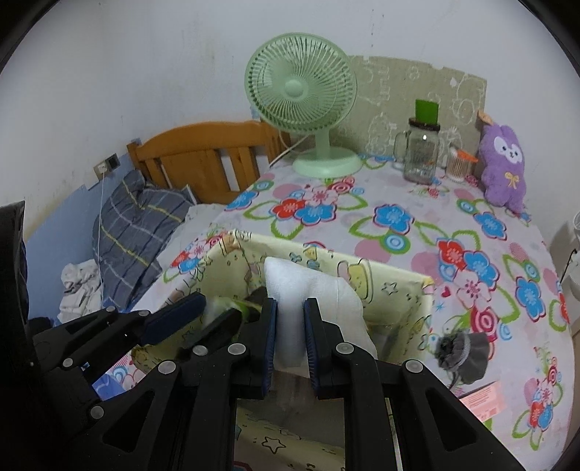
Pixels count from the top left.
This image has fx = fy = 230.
direct distance the surface at x=391, y=152–the white foam pouch at x=309, y=290 (cm): 56.9
farther from lens, the surface at x=314, y=106 or the white foam pouch at x=309, y=290: surface at x=314, y=106
the surface at x=238, y=269 → the surface at x=128, y=156 length (cm): 128.2
the surface at x=391, y=152 camera distance (cm): 55.8
the surface at x=128, y=156 distance from viewpoint (cm): 100.9
more distant of the surface at x=366, y=338 / the surface at x=363, y=183: surface at x=363, y=183
distance the surface at x=363, y=183 to the surface at x=340, y=89 (cm): 20.7
